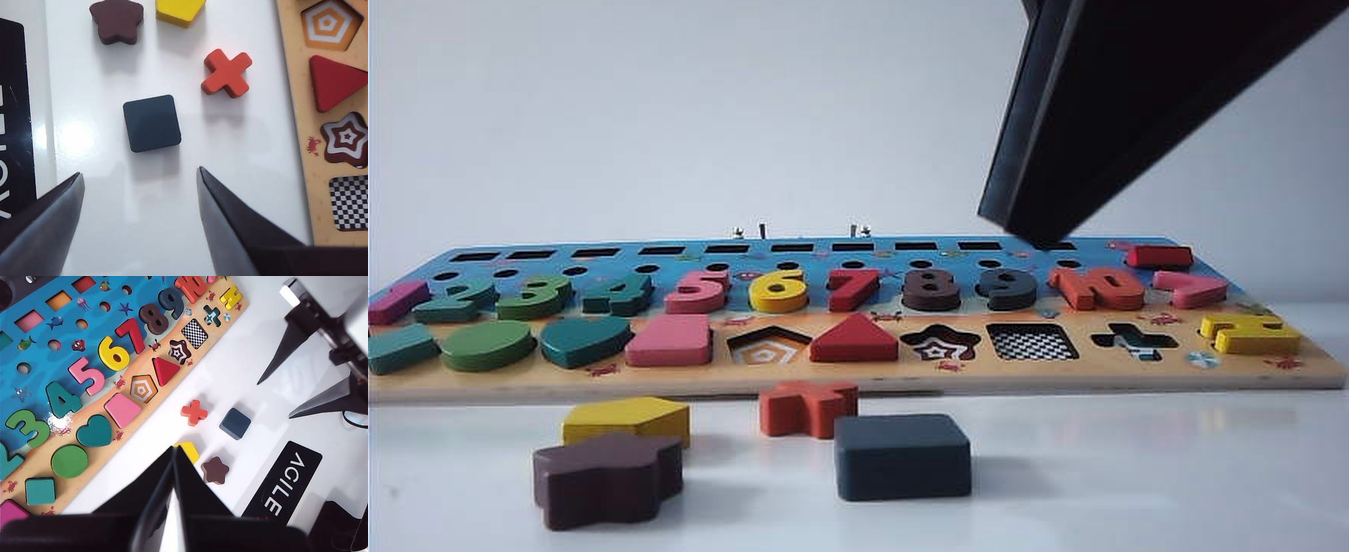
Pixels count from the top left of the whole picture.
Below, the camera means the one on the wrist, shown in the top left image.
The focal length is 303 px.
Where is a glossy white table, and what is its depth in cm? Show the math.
Location: (107, 232)
Opposite edges: (54, 129), (291, 116)
Size in pixels = √((291 - 54)² + (129 - 116)²) = 237 px
Real size ≈ 16.3 cm
Depth = focal length · real size / size in pixels = 303 · 16.3 / 237 = 20.8 cm
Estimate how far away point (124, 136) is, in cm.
20.4
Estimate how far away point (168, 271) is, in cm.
20.0
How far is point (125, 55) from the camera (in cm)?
21.0
